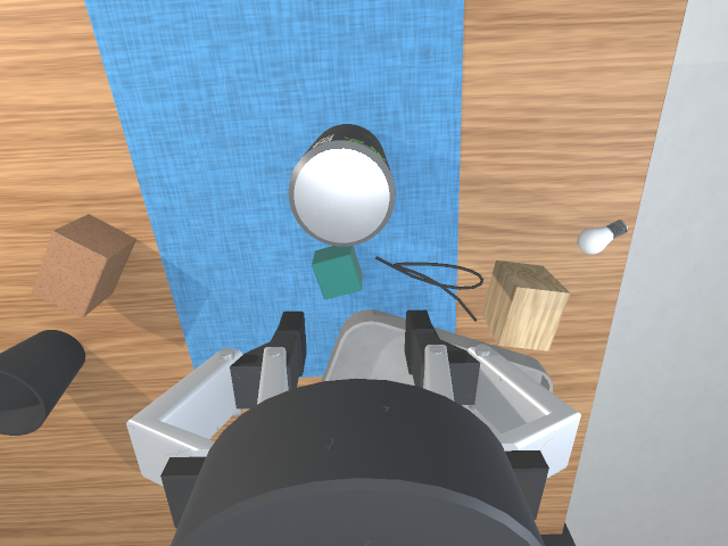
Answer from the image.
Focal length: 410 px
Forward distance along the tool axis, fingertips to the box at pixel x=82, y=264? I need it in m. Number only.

0.187

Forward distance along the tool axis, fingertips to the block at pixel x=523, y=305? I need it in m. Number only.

0.171

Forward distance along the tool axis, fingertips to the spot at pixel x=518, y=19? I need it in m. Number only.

0.228

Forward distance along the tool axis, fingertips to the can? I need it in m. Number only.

0.108

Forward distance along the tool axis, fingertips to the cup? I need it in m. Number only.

0.177

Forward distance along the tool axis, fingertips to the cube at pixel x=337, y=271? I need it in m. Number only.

0.195

